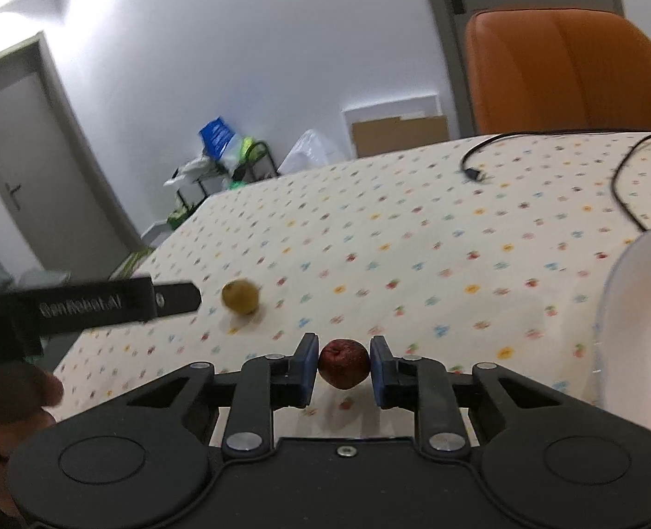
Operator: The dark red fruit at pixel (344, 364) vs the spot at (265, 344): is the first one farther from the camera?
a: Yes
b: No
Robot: b
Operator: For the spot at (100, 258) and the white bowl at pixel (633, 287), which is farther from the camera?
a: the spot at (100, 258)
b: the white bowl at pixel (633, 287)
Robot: a
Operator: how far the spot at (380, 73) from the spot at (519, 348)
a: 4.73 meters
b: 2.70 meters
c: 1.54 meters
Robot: c
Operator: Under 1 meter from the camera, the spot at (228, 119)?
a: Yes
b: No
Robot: b
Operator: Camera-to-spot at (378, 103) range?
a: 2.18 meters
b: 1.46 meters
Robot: b
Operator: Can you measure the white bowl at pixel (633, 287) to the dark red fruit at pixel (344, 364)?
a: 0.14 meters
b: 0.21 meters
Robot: a
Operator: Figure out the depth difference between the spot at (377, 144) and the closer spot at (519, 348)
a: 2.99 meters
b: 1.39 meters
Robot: b
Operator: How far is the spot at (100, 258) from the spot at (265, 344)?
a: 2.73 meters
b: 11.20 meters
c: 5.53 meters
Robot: a
